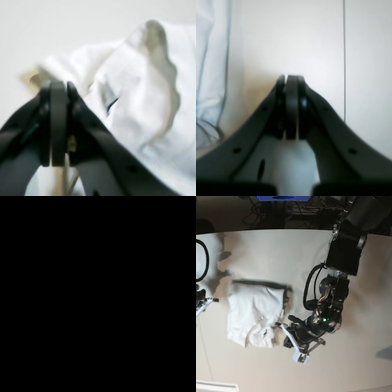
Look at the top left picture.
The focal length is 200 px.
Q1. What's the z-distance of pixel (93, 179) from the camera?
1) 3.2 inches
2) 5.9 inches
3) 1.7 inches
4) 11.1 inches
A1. 1

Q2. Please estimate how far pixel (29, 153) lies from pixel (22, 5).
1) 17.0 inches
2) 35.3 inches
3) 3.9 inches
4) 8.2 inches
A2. 4

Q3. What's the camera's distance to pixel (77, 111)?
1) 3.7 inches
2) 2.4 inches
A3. 1

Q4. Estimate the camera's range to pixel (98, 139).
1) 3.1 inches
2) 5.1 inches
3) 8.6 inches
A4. 1

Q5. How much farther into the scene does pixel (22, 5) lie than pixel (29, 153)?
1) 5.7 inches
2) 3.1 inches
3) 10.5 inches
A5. 1

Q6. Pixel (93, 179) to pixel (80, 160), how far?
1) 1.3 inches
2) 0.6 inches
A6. 2

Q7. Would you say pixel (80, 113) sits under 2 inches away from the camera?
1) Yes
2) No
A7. 2

